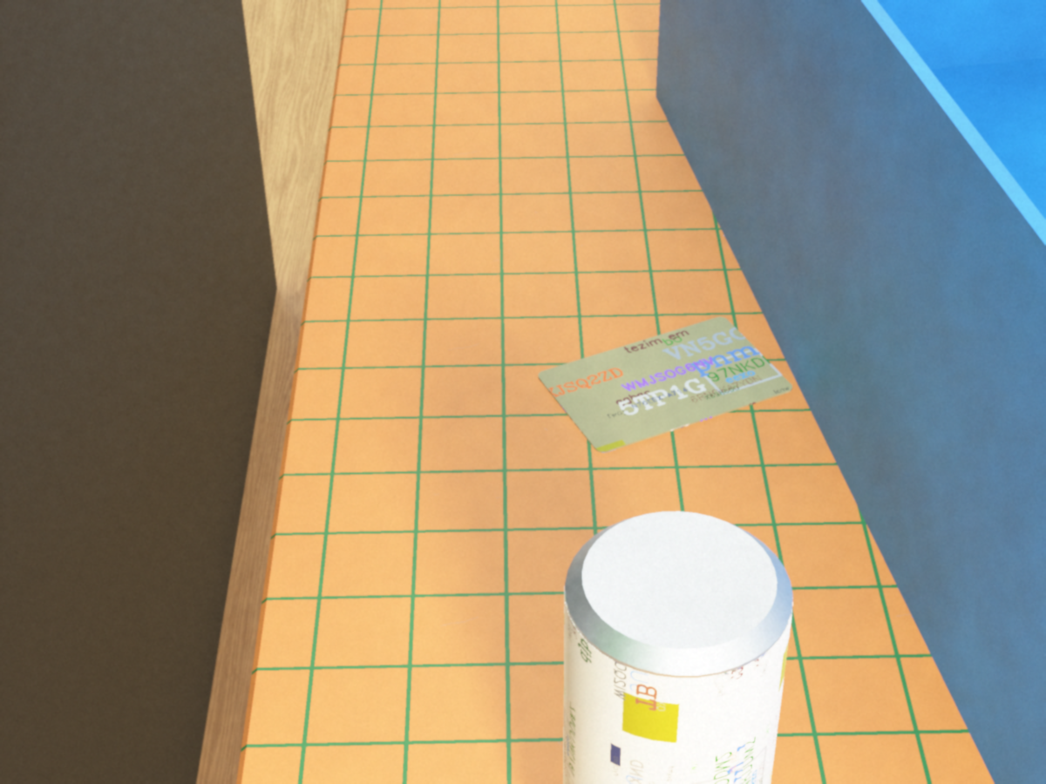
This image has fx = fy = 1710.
Depth of the card @ (662, 383) from the viewer in cm? 66.6 cm
Is the spot at pixel (115, 71) or is the spot at pixel (693, 380) the farther one from the camera? the spot at pixel (115, 71)
Let me check the distance from the spot at pixel (648, 719) to the spot at pixel (693, 380). In cm, please. 29.2 cm
Give me the depth of the spot at pixel (1028, 191). In cm, please. 76.8 cm
Is the spot at pixel (229, 552) in excess of 70 cm from the lens? True or false? true
How far into the scene is the spot at pixel (648, 719), counting from the camera in cm? 38.9 cm
dist the card @ (662, 383) to the spot at pixel (572, 547) in cm? 9.8 cm
camera to the spot at pixel (572, 547) distance pls
In cm, please. 59.6 cm
